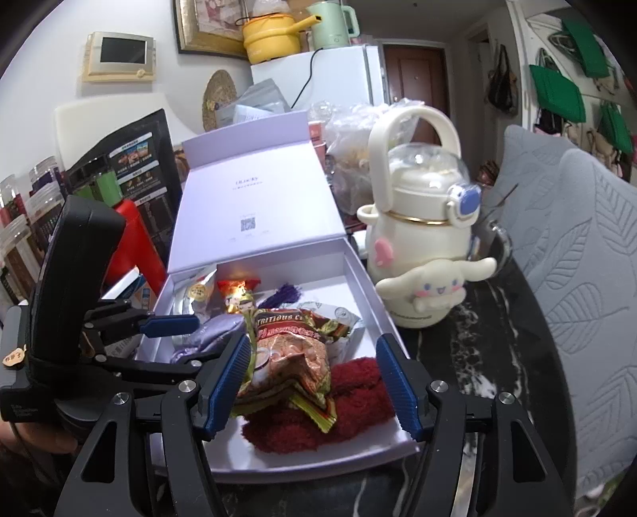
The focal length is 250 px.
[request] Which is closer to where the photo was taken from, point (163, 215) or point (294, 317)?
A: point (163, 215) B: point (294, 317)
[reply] B: point (294, 317)
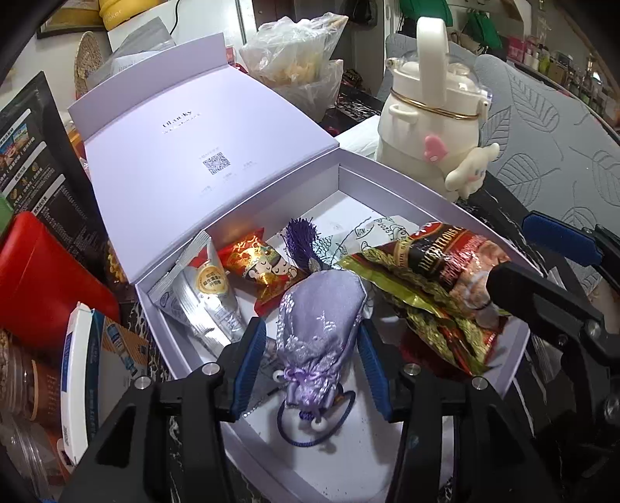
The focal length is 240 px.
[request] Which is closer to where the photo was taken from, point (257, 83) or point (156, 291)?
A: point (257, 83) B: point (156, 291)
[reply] B: point (156, 291)
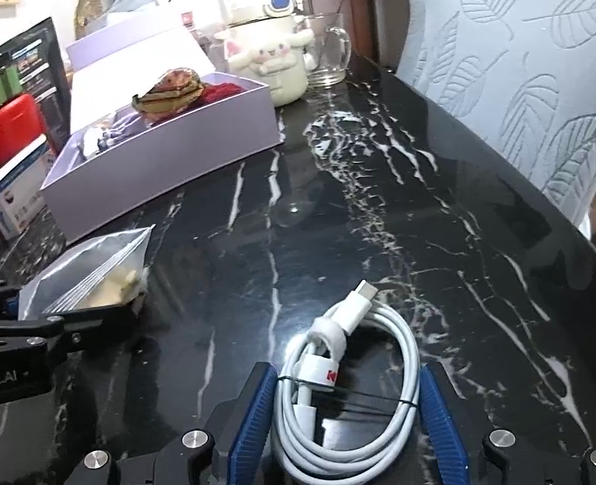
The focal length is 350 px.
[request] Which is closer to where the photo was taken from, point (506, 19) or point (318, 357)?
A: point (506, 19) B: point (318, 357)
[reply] B: point (318, 357)
